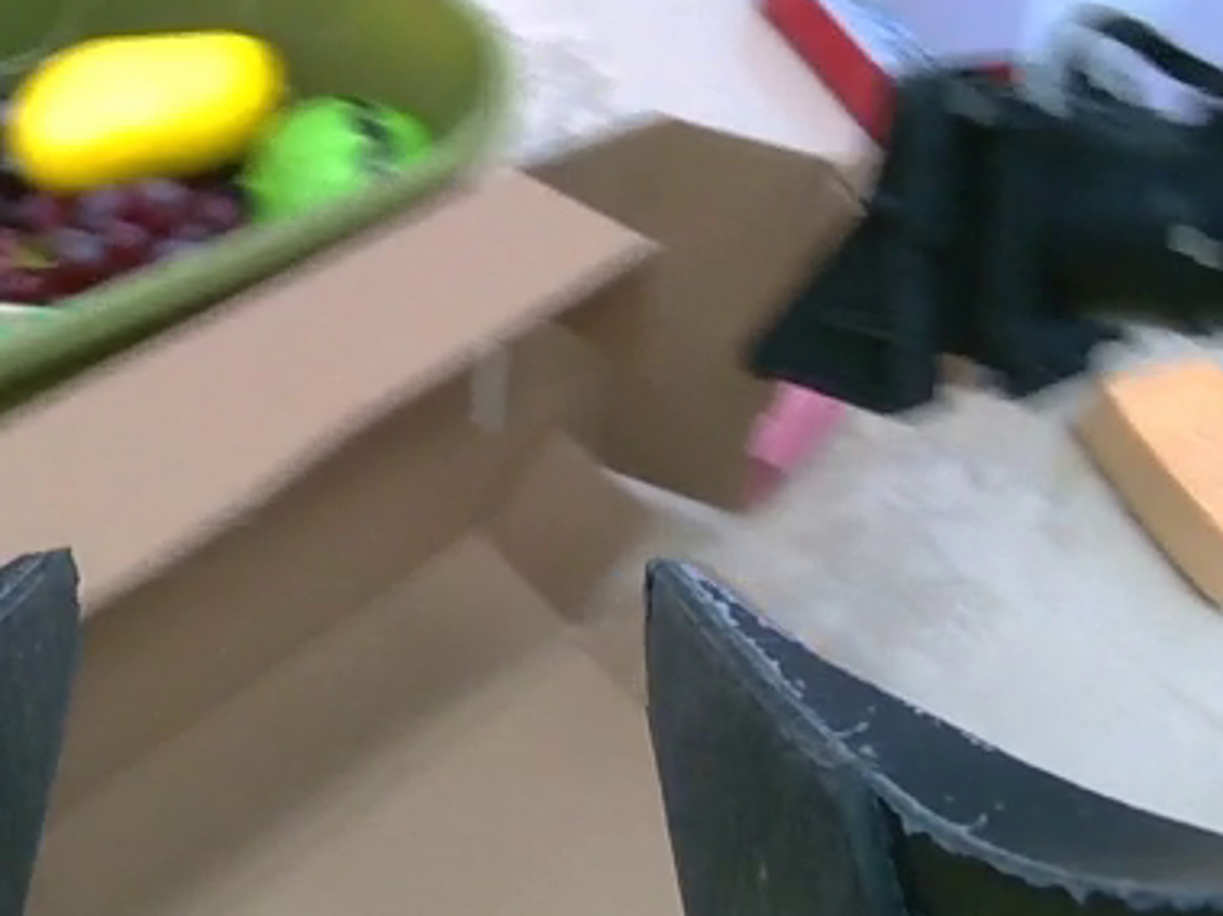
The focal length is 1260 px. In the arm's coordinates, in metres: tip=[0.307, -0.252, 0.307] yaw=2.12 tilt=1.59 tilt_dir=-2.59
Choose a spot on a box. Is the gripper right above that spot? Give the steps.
Box: at (353, 895)
Going straight down, the gripper lands: below the picture
Gap right in the picture ≈ 0.009 m
Gap up in the picture ≈ 0.076 m
Picture right, in the arm's axes = (cos(yaw), sin(yaw)) = (cos(2.12), sin(2.12)) = (-0.522, 0.853)
Picture up, in the arm's axes = (-sin(yaw), cos(yaw)) = (-0.853, -0.522)
Move = gap right × picture right + gap up × picture up = 0.009 × (-0.522, 0.853) + 0.076 × (-0.853, -0.522) = (-0.070, -0.032) m
New position = tip + move = (0.307, -0.252) + (-0.070, -0.032) = (0.237, -0.284) m
Length of the move = √((-0.070)² + (-0.032)²) = 0.077 m
Lined up (within 0.02 m)? 0.077 ≥ 0.02, so no
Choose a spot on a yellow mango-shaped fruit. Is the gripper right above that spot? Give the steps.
Yellow mango-shaped fruit: at (159, 104)
Going straight down, the gripper lands: below the picture
Gap right in the picture ≈ -0.082 m
Gap up in the picture ≈ 0.342 m
Picture right, in the arm's axes = (cos(yaw), sin(yaw)) = (cos(2.12), sin(2.12)) = (-0.522, 0.853)
Picture up, in the arm's axes = (-sin(yaw), cos(yaw)) = (-0.853, -0.522)
Move = gap right × picture right + gap up × picture up = -0.082 × (-0.522, 0.853) + 0.342 × (-0.853, -0.522) = (-0.249, -0.248) m
New position = tip + move = (0.307, -0.252) + (-0.249, -0.248) = (0.058, -0.500) m
Length of the move = √((-0.249)² + (-0.248)²) = 0.351 m
Lined up (within 0.02 m)? 0.351 ≥ 0.02, so no
